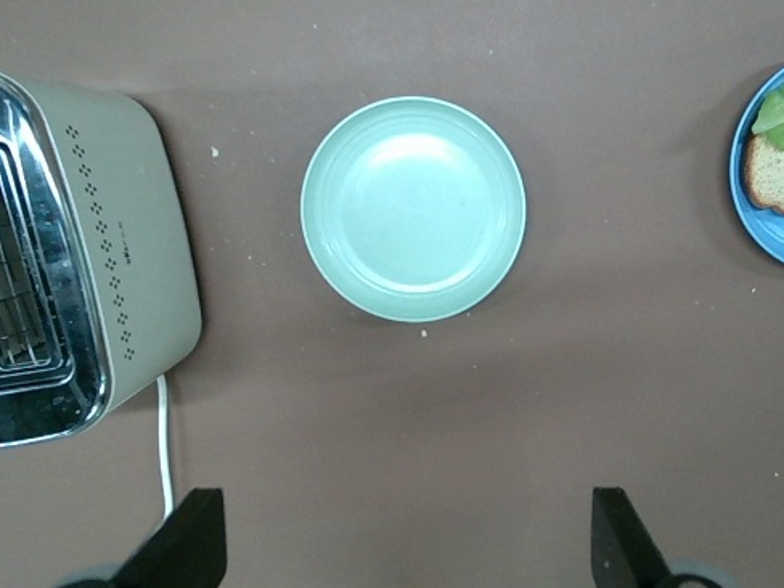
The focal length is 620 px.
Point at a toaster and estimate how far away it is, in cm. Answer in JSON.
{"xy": [57, 209], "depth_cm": 39.2}
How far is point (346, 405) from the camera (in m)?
0.603
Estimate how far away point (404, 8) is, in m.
0.539
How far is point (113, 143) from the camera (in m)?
0.463
